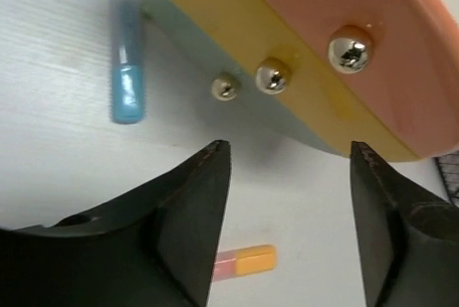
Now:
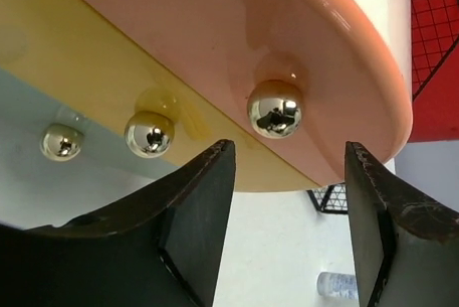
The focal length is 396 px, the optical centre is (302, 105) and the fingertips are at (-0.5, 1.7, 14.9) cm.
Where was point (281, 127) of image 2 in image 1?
[351, 62]
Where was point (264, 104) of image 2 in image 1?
[339, 43]
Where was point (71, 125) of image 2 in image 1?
[234, 75]
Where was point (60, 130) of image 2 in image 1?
[226, 78]
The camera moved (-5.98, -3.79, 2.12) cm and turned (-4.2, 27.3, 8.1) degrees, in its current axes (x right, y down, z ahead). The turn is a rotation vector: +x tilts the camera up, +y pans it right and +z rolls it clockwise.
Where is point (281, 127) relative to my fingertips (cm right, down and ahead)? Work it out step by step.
In image 1: (351, 62)
Lens distortion: small
With the camera's turn undone = (351, 62) rotated by (4.2, -27.3, -8.1) degrees = (146, 35)
Disparity in x = 146 - 281 = -135 px
Pixels from centre = 146 - 302 = -156 px
Depth = (focal length · move right - pixels from centre · move ahead) / disparity = (396 · (-5.98) - (-156) · 2.12) / (-135) = (-2368.08 - (-330.72)) / (-135) = -2037.36 / (-135) = 15.1 cm
Right of the camera = (x - centre x) · depth / focal length = (281 - 302) · 15.1 / 396 = -0.8 cm
Down from the camera = (y - centre y) · depth / focal length = (127 - 105) · 15.1 / 396 = 0.8 cm
From the fingertips = (right, down, depth) - fingertips = (-0.8, 0.8, 15.1) - (-0.5, 1.7, 14.9) = (-0.3, -0.9, 0.2) cm
Would the fingertips close on that exact spot? maybe
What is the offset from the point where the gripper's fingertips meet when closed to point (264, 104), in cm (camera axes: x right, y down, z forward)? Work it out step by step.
In image 1: (339, 43)
Lens distortion: small
With the camera's turn undone = (339, 43) rotated by (4.2, -27.3, -8.1) degrees = (129, 16)
Disparity in x = 129 - 264 = -135 px
Pixels from centre = 129 - 302 = -173 px
Depth = (focal length · move right - pixels from centre · move ahead) / disparity = (396 · (-5.98) - (-173) · 2.12) / (-135) = (-2368.08 - (-366.76)) / (-135) = -2001.32 / (-135) = 14.8 cm
Right of the camera = (x - centre x) · depth / focal length = (264 - 302) · 14.8 / 396 = -1.4 cm
Down from the camera = (y - centre y) · depth / focal length = (104 - 105) · 14.8 / 396 = 0.0 cm
From the fingertips = (right, down, depth) - fingertips = (-1.4, 0.0, 14.8) - (-0.5, 1.7, 14.9) = (-0.9, -1.7, -0.1) cm
Would the fingertips close on that exact spot? maybe
